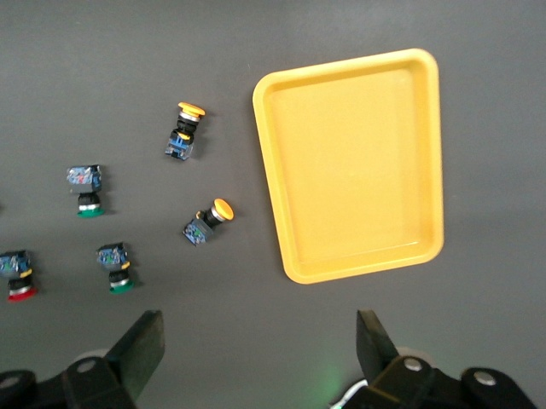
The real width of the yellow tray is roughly 267 mm.
